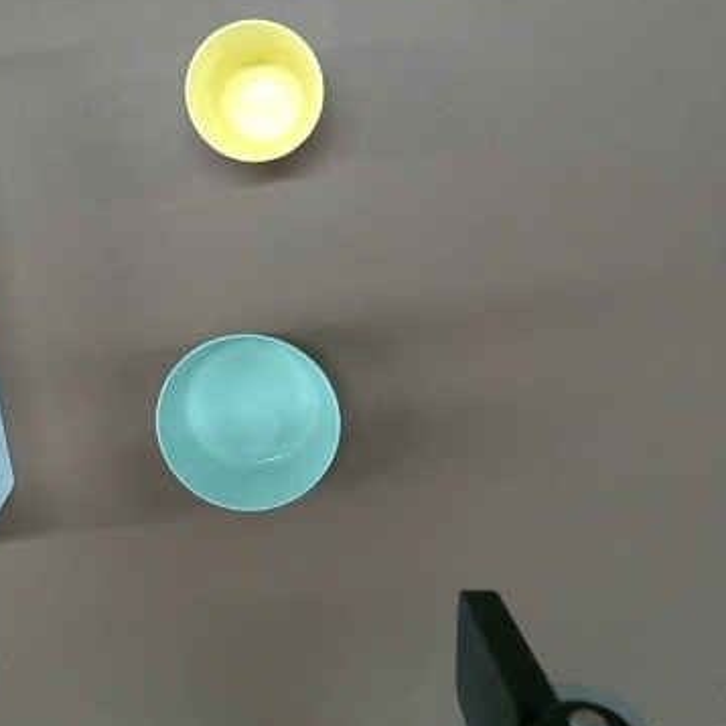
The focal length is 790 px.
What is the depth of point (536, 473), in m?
0.56
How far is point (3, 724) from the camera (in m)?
0.61
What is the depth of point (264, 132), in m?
0.51
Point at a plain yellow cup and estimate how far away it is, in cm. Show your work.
Position in the image: (254, 84)
Edge pixels: (185, 91), (323, 91)
Size in the image = 323 - 185 = 138 px
Real size ≈ 8.2 cm
Distance from the camera = focal length * real size / size in the image = 790 * 8.2 / 138 = 46.9 cm
